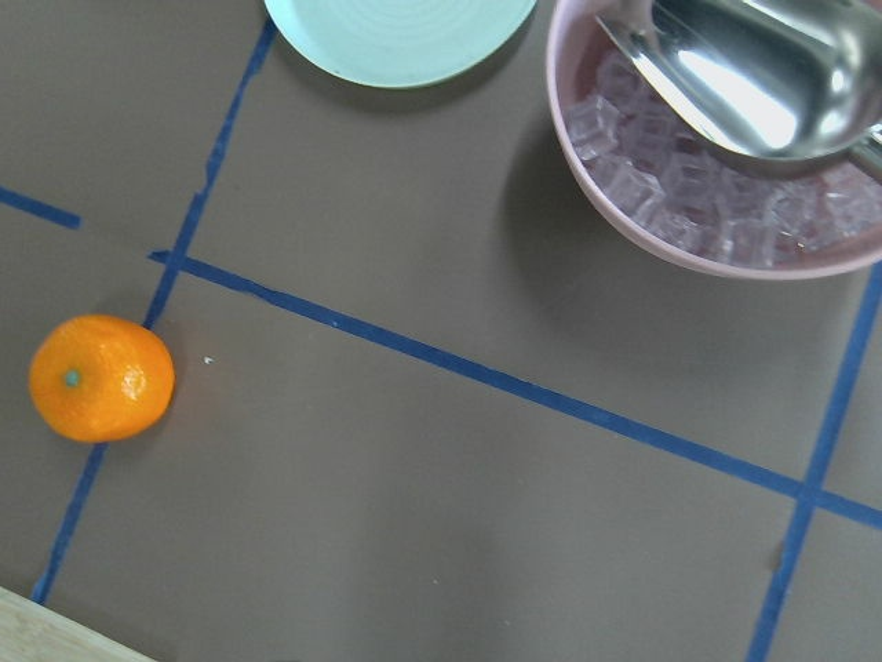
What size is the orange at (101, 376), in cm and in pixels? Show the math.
Actual size ~ 7.4 cm
Opposite edges: (101, 315), (101, 440)
Size in the image = 440 - 315 = 125 px
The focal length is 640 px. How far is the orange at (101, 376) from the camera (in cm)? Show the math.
Depth = focal length * actual size / size in the image = 640 * 7.4 / 125 = 37.9 cm
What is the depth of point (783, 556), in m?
0.355
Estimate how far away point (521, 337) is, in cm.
38.2
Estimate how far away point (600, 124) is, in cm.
33.7
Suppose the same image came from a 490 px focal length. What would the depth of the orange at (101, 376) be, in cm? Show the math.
Depth = focal length * actual size / size in the image = 490 * 7.4 / 125 = 29.0 cm
